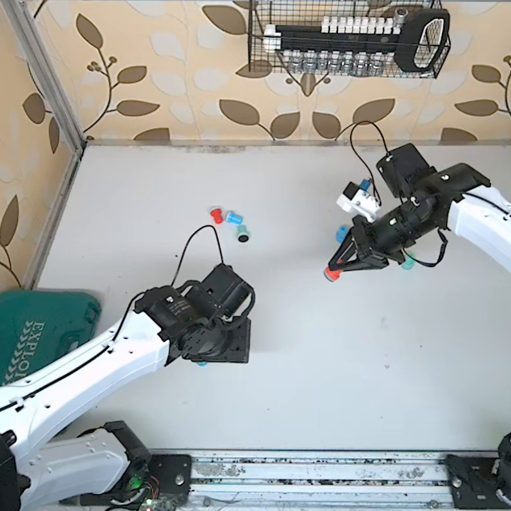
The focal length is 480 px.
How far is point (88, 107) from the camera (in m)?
1.185
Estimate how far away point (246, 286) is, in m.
0.652
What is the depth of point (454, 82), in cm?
112.4
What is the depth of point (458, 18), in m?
0.986
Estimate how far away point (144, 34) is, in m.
1.025
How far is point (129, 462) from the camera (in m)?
0.641
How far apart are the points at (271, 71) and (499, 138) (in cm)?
63.4
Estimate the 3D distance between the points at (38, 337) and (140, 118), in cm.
57.4
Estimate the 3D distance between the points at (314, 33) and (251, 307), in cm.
48.9
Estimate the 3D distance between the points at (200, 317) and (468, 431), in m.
0.551
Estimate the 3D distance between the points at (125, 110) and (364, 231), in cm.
73.8
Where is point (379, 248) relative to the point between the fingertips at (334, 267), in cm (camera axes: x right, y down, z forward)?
6.1, -4.1, -7.1
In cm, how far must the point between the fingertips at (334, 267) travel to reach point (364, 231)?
10.8
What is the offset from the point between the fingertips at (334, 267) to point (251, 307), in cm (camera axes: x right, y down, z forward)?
-13.0, 3.4, -13.1
